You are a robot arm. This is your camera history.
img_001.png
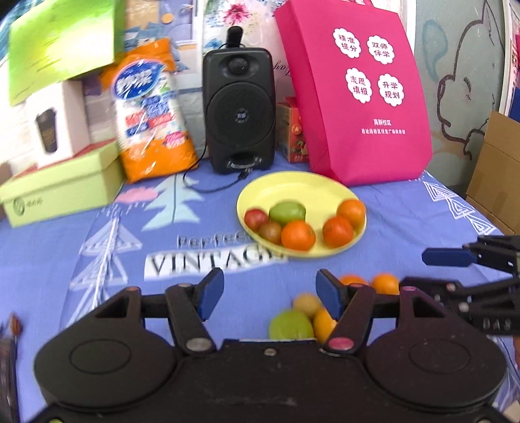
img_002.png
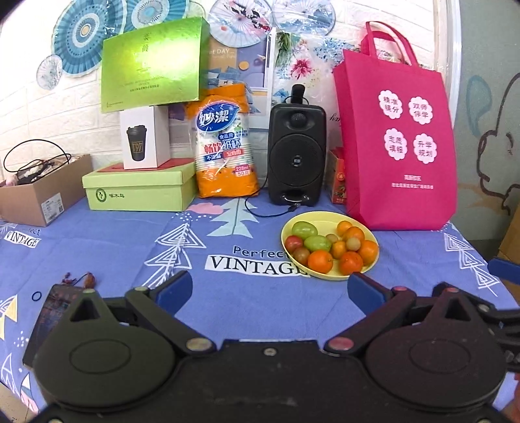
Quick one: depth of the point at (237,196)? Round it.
60 cm
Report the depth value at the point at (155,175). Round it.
49 cm
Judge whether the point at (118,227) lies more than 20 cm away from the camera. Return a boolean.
True
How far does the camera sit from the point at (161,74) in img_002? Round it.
45 cm
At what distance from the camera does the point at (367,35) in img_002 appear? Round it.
46 cm
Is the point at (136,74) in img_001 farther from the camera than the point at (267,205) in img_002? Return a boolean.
False
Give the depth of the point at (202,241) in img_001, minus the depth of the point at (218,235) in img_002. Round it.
-16 cm
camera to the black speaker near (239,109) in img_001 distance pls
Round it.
39 cm
